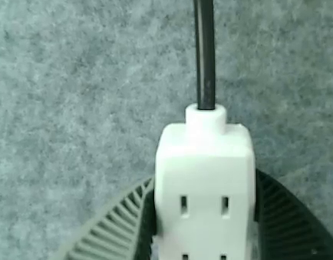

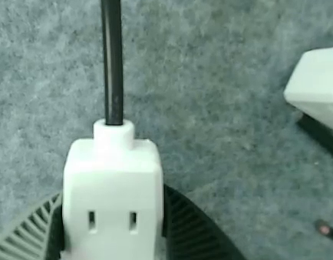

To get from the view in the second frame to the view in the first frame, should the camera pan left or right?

left

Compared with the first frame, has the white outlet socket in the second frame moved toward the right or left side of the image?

left

